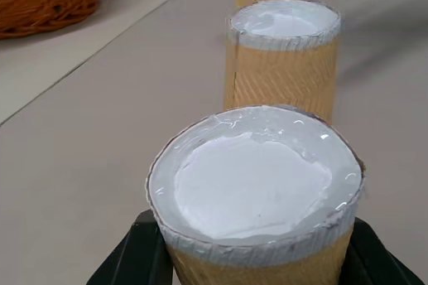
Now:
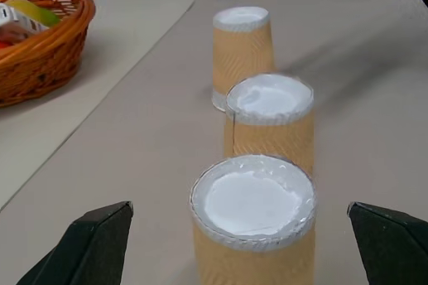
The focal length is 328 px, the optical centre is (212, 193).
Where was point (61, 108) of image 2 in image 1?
[74, 42]
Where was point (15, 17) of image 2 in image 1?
out of view
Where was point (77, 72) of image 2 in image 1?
[95, 11]
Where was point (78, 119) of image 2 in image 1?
[88, 54]
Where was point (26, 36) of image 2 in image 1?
out of view
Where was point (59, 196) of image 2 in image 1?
[57, 125]
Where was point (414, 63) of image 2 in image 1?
out of view
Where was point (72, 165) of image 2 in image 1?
[75, 96]
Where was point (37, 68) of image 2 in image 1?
out of view
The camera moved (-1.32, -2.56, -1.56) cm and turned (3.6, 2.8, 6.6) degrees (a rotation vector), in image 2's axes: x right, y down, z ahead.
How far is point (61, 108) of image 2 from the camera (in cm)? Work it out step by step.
Match in image 1: (74, 42)
Lens distortion: small
With the camera's turn undone = (74, 42) rotated by (-3.6, -2.8, -6.6) degrees = (43, 81)
Shift in y = 81 - 108 = -27 px
Pixels from centre = 81 - 193 = -112 px
Depth = (focal length × move down - pixels from centre × move ahead) / shift = (328 × (-2.56) - (-112) × (-1.56)) / (-27) = (-839.68 - 174.72) / (-27) = -1014.4 / (-27) = 37.6 cm
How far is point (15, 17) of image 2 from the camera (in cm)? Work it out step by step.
Match in image 1: out of view, so can't triangulate
Depth ≈ 36.5 cm
